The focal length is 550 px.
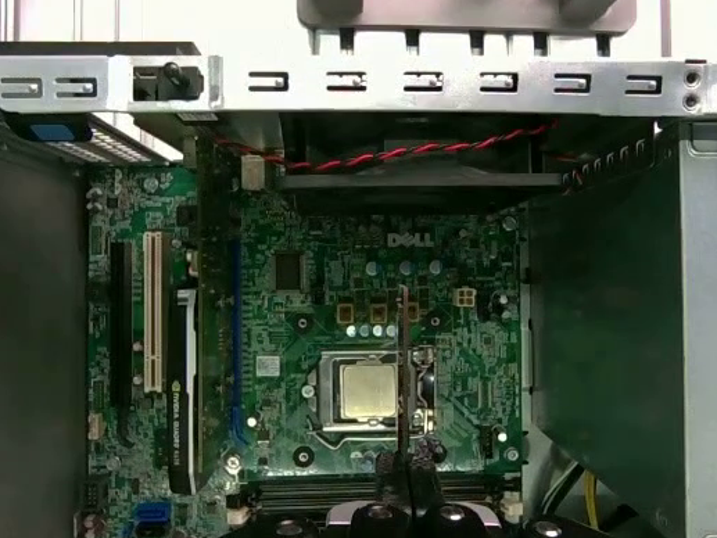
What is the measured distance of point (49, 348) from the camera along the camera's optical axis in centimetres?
27.0

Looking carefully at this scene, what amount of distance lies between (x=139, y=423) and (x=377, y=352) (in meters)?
0.14

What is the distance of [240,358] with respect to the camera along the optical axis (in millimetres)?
306

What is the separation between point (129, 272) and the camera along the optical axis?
12.03 inches

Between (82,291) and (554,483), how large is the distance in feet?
0.95

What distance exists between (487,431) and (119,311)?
0.22m

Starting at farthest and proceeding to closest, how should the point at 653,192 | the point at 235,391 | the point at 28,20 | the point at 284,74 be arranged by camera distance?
the point at 28,20 > the point at 235,391 > the point at 653,192 > the point at 284,74

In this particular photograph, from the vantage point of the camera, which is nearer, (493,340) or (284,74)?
(284,74)

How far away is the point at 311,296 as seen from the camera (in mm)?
312

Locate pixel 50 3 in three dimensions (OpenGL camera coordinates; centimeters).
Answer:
(-18.2, 15.7, -32.3)

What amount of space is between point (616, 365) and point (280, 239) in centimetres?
18.4

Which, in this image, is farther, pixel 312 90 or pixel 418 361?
pixel 418 361

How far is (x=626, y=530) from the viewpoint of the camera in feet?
1.07

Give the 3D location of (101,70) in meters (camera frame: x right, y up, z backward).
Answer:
(-0.072, 0.056, -0.153)

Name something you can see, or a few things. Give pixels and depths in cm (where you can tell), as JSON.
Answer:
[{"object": "stick", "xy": [404, 363]}, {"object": "processor", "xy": [366, 393], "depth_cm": 30.7}]

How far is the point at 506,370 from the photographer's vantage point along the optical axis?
1.034 ft

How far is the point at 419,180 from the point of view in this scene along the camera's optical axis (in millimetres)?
169

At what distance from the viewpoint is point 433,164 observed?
6.67 inches
